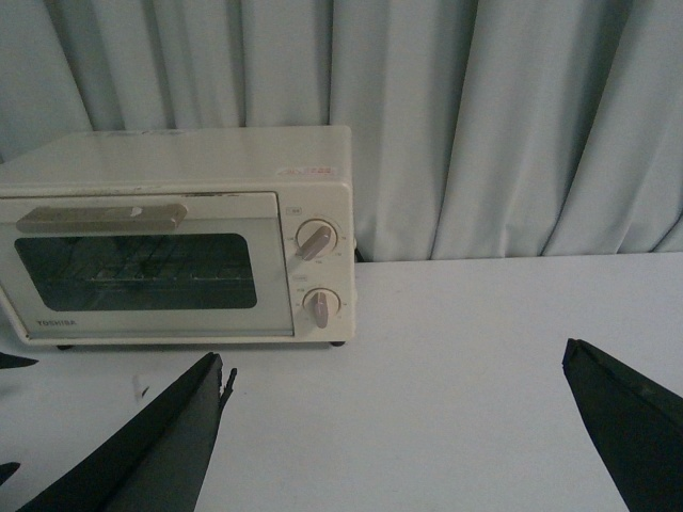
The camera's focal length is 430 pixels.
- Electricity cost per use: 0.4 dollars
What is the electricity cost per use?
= 0.4 dollars
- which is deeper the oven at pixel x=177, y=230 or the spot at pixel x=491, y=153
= spot at pixel x=491, y=153
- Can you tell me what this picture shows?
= A cream-coloured toaster oven sits on a white surface in front of pale grey curtains, with dark gripper parts visible at the edges of the view.
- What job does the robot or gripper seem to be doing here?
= It isn't clear, but the gripper is open and empty near a closed toaster oven, so it may be about to use it.
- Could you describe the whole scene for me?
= A white tabletop stretches across the view, with pale grey curtains hanging behind it. On the left stands a cream toaster oven with a closed glass door, a wide handle and two round knobs on its right side. Dark gripper parts reach in from the lower left and lower right, and the right side of the table is otherwise clear.
